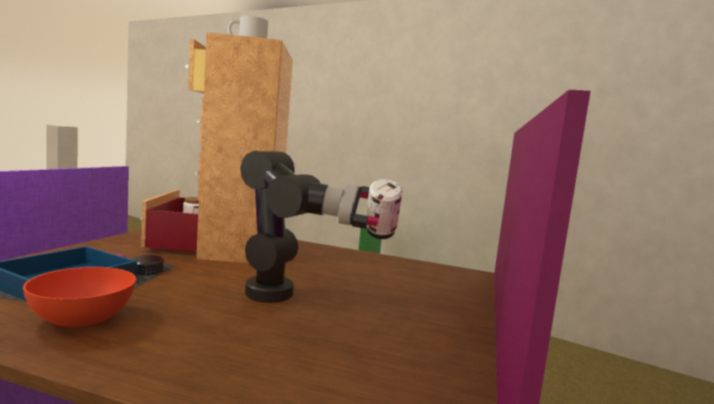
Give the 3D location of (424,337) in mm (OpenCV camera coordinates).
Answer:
(150, 302, 993)

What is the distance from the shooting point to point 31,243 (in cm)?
160.9

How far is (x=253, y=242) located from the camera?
3.629 ft

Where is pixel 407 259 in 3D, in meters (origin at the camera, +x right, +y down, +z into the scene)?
(0.184, 0.212, 1.643)

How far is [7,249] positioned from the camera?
60.18 inches

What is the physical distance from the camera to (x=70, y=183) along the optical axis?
172.7 centimetres

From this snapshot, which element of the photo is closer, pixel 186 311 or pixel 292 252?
pixel 186 311

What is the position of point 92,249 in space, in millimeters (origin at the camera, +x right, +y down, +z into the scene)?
(-737, 132, 1245)

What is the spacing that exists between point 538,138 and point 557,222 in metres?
0.256

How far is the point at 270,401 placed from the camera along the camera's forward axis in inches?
27.87

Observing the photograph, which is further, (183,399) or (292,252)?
(292,252)

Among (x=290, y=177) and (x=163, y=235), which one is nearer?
(x=290, y=177)

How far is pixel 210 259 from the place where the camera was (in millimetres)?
1412

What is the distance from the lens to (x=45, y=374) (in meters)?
0.720

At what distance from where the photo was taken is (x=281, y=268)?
1135 mm

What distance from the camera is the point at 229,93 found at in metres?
1.341

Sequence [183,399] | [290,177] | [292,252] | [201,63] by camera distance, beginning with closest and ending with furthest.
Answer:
[183,399] < [290,177] < [292,252] < [201,63]

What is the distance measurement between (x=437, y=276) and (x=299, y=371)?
2.499 feet

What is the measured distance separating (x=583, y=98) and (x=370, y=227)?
0.629 m

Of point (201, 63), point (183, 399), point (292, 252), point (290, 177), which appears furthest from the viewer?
point (201, 63)

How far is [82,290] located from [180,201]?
0.740 meters

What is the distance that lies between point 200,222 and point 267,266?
1.346 feet

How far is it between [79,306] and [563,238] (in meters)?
0.837
